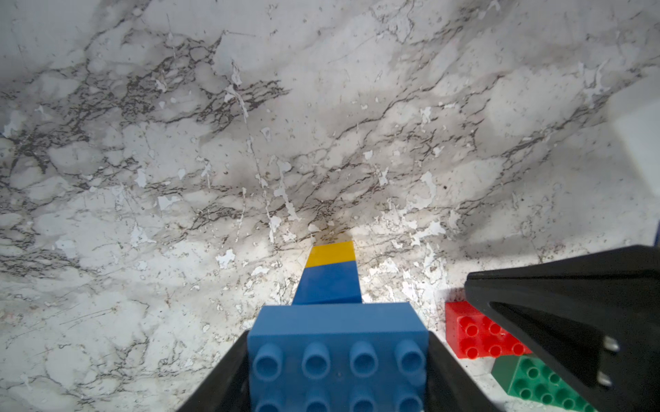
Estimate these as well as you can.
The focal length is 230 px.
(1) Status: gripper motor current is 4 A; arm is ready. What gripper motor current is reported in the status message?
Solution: The reported current is 4 A.
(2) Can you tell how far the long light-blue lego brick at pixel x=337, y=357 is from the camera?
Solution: The image puts the long light-blue lego brick at pixel x=337, y=357 at a depth of 0.078 metres.
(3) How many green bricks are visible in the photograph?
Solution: There is one green brick visible.
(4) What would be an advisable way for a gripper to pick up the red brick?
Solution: It should be grasped firmly by two opposite flat sides, taking care not to disturb the neighbouring brick.
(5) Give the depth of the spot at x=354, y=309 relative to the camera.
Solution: Measured from the camera, the spot at x=354, y=309 is 0.089 metres away.
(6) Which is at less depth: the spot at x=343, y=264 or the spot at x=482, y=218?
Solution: Weighing the spot at x=343, y=264 against the spot at x=482, y=218 for camera distance, the nearer is the spot at x=343, y=264.
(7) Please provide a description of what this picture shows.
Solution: The picture shows a studded blue toy brick in front of a black gripper, above a worn, marble-patterned surface on which other colourful bricks are placed.
